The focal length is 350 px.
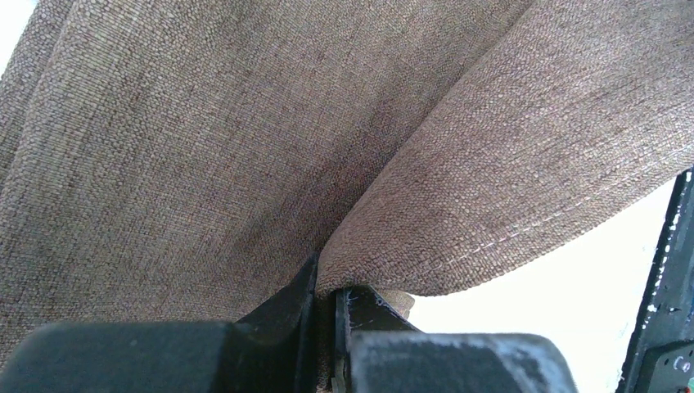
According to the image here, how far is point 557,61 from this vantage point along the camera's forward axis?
0.109 meters

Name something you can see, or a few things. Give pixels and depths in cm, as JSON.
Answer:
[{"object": "cloth", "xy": [245, 147], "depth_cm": 12.0}]

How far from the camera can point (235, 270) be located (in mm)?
125

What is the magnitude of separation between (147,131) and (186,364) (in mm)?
90

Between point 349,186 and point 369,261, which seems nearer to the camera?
point 369,261

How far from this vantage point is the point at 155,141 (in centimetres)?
10.5

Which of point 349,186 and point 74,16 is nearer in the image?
point 74,16

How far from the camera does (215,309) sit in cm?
12.4

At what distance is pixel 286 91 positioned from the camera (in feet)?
0.407

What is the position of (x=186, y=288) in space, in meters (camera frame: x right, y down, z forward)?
(-0.057, 0.030, 0.119)

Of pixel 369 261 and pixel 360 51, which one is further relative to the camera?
pixel 360 51

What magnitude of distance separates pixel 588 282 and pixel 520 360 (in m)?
0.264

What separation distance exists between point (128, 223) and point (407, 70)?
0.373 feet

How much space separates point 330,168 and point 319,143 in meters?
0.010

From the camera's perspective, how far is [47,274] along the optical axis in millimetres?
97

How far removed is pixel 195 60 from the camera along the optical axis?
0.342ft

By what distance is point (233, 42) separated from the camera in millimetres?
109

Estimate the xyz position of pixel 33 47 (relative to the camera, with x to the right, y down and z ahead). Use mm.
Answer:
(-82, -39, 90)
